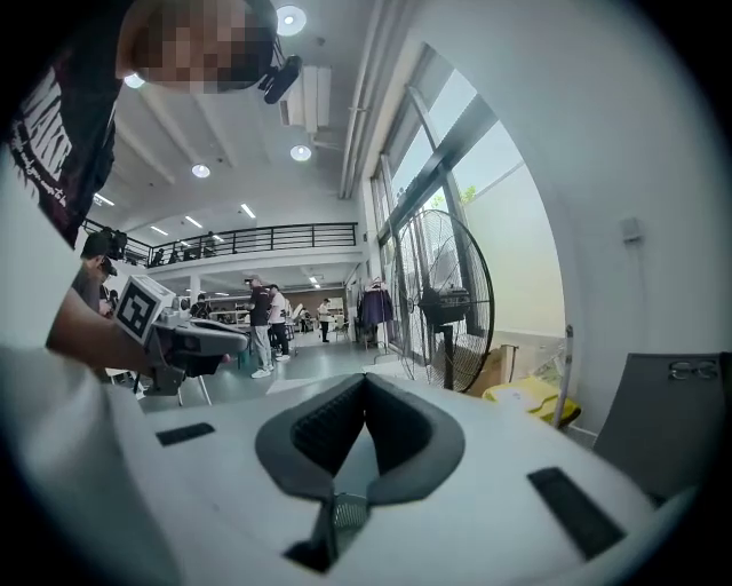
Q: Is it pixel (414, 203) or pixel (391, 291) that's farther from the camera?
A: pixel (391, 291)
Q: Pixel (317, 290) is how far from the camera? Report lengths in meters.
A: about 6.14 m
Q: Am I right that pixel (325, 306) is closer to the camera than pixel (406, 172), or not? Yes or no?
A: no
Q: How far does pixel (474, 288) lie from the point of view of this shot? Report lengths in meters.
A: about 1.47 m
Q: Checking: how far is pixel (342, 262) from my camera right now? Report lengths in meters.
A: about 4.97 m
